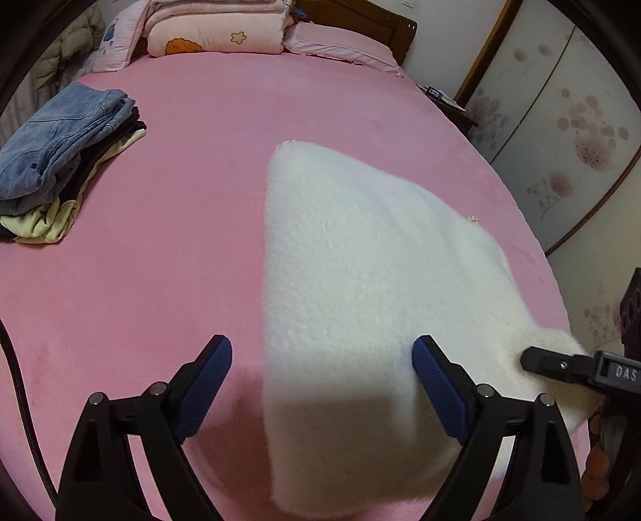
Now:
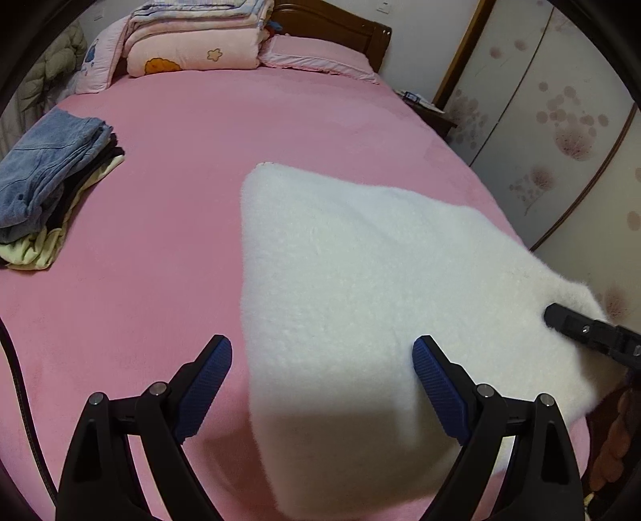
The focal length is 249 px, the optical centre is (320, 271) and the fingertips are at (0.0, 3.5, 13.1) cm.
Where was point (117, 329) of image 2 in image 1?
[124, 314]
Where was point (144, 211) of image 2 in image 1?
[166, 187]
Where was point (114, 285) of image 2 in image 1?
[125, 266]
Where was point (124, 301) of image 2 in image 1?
[135, 284]
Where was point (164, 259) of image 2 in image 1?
[184, 239]
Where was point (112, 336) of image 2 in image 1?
[117, 321]
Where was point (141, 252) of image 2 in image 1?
[159, 231]
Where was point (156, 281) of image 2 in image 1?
[172, 264]
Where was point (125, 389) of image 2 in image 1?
[129, 383]
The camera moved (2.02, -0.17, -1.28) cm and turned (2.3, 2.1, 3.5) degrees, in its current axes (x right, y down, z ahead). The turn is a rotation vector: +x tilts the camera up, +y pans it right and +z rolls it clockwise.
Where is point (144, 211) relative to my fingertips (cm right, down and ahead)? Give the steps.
Same point in image 1: (166, 187)
Lens distortion: too large to triangulate
Depth ≈ 24.5 cm
Right of the camera ≈ -21.8 cm
Down from the camera ≈ -7.5 cm
Offset = (right, down, depth) - fingertips = (-21.8, -7.5, 24.5) - (0.0, 3.5, 13.1) = (-21.8, -11.0, 11.4) cm
If I closed now, would that point be between the fingertips? no
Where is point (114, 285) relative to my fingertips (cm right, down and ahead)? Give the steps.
Same point in image 1: (125, 266)
Lens distortion: too large to triangulate
Depth ≈ 18.6 cm
Right of the camera ≈ -20.8 cm
Down from the camera ≈ 1.3 cm
Offset = (right, down, depth) - fingertips = (-20.8, 1.3, 18.6) - (0.0, 3.5, 13.1) = (-20.8, -2.2, 5.5) cm
If I closed now, would that point be between the fingertips? no
